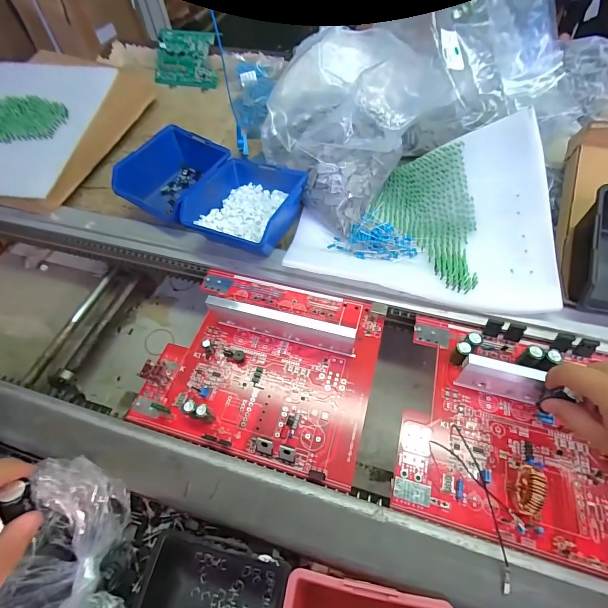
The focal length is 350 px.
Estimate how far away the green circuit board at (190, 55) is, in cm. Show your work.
Opposite edges: (155, 75), (217, 75)
Actual size ~ 11.7 cm
Size in pixels = 217 - 155 = 62 px
Depth = focal length * actual size / size in pixels = 350 * 11.7 / 62 = 66.0 cm
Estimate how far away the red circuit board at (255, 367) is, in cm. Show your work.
Opposite edges: (145, 364), (361, 435)
Actual size ~ 23.4 cm
Size in pixels = sqrt((361 - 145)**2 + (435 - 364)**2) = 227 px
Depth = focal length * actual size / size in pixels = 350 * 23.4 / 227 = 36.1 cm
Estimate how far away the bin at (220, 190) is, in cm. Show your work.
Opposite edges: (185, 194), (297, 217)
Actual size ~ 14.5 cm
Size in pixels = sqrt((297 - 185)**2 + (217 - 194)**2) = 114 px
Depth = focal length * actual size / size in pixels = 350 * 14.5 / 114 = 44.5 cm
